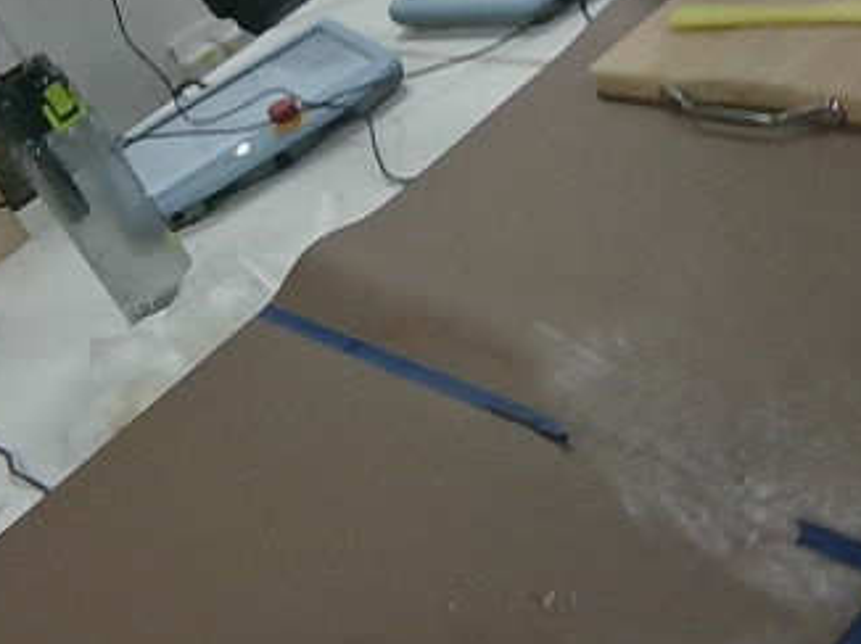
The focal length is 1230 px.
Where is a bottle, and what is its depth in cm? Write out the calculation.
Pixel: (72, 157)
Opposite edges: (53, 209), (126, 161)
Size in pixels = √((126 - 53)² + (209 - 161)²) = 87 px
Real size ≈ 6.4 cm
Depth = focal length × real size / size in pixels = 1230 × 6.4 / 87 = 90.5 cm
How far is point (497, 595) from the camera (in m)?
0.46
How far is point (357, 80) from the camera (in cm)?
114.5
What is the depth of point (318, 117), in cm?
111.4
